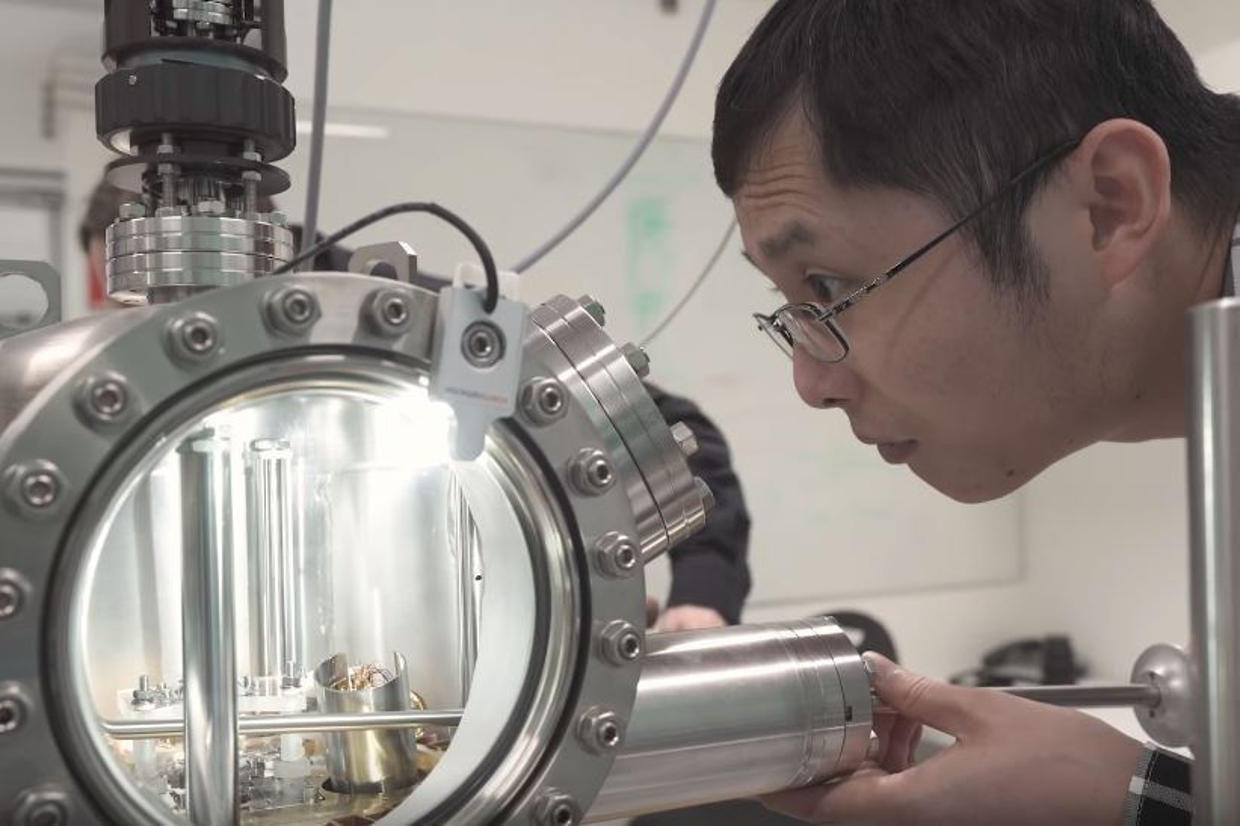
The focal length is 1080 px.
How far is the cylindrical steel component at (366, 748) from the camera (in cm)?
51.3
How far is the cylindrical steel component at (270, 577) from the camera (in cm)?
51.5
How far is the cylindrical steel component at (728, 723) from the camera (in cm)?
53.1
